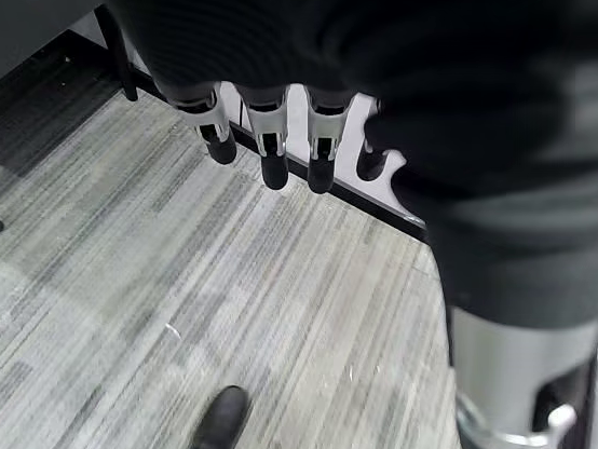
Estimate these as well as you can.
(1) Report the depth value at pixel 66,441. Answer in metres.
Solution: Depth: 0.474 metres.
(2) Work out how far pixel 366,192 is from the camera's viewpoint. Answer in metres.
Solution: Pixel 366,192 sits about 0.740 metres away.
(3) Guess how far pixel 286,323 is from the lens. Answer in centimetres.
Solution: Estimated at 62.6 centimetres.
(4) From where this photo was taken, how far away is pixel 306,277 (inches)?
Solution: Approximately 26.7 inches.
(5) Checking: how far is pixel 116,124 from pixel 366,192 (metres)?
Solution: I'd say 0.564 metres.
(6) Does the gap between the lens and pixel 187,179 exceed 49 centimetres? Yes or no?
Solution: yes
